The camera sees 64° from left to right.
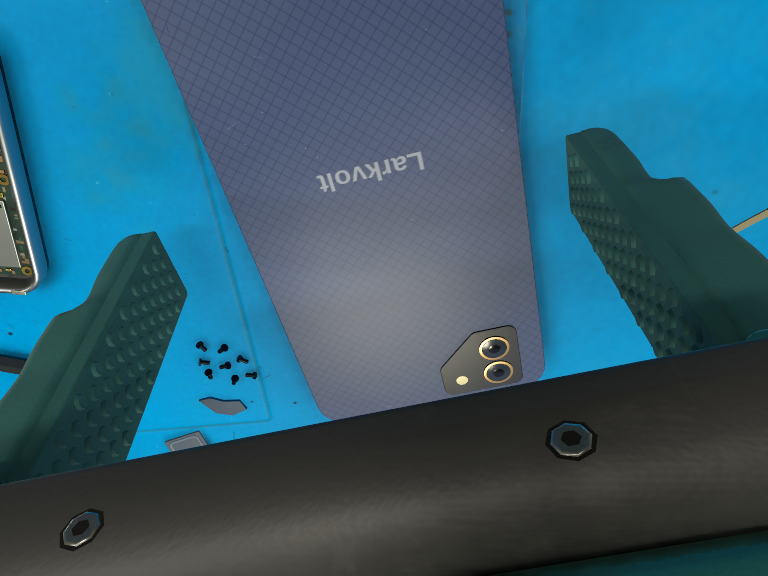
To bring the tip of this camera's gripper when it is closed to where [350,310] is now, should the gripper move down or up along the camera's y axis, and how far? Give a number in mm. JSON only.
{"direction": "down", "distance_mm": 24}

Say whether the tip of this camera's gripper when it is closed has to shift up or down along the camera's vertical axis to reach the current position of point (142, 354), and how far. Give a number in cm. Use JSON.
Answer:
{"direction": "down", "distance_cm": 3.1}

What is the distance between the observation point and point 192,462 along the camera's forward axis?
0.068 m

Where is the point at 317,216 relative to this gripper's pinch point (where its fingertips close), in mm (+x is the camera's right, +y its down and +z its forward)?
(-14, -3, 21)

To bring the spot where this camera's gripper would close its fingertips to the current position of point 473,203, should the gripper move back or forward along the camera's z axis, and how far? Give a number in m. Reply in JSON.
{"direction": "forward", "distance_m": 0.021}

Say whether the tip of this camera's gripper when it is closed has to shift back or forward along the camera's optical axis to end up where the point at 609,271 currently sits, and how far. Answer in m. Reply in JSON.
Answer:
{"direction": "back", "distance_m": 0.026}

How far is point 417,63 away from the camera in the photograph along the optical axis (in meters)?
0.150

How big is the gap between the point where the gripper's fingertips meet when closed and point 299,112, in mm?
32

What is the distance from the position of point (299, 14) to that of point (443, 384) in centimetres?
12.6

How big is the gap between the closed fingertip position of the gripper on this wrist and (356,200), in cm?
2.1

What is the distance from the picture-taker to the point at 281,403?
22.3cm

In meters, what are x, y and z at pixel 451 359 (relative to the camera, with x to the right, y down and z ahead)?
(0.022, 0.024, 0.205)

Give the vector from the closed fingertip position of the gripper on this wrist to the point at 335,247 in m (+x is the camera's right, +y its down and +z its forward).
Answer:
(-0.009, 0.005, 0.028)

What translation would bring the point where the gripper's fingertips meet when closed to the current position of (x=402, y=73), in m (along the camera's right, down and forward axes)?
(0.010, -0.035, -0.001)

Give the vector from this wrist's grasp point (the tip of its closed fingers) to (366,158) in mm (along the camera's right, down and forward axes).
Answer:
(0, -17, 12)

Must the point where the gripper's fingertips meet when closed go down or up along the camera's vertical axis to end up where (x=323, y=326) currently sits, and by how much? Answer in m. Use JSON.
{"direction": "down", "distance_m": 0.029}

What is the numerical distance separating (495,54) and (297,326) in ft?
0.325

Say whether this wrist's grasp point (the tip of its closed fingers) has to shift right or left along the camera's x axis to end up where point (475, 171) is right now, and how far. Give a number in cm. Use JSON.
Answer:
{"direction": "right", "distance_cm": 3.0}

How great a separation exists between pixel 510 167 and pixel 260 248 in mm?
74

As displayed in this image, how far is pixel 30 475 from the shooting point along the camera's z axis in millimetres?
93
